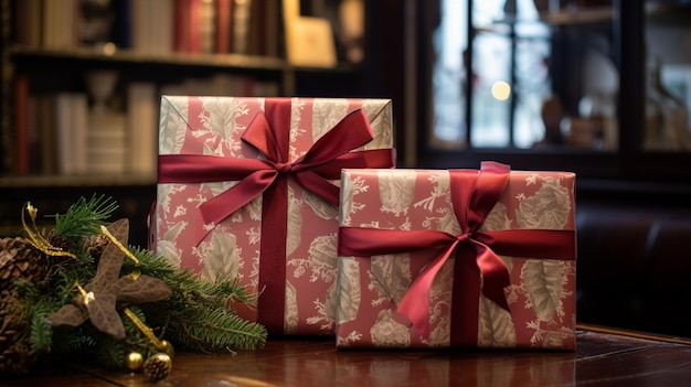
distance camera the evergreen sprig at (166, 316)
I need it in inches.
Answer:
66.0 inches
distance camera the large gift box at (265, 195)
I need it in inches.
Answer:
70.3 inches
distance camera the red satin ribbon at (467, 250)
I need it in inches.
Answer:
67.4 inches
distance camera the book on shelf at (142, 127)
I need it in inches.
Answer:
148.6 inches
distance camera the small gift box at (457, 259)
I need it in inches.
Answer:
67.4 inches
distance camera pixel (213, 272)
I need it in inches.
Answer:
70.1 inches
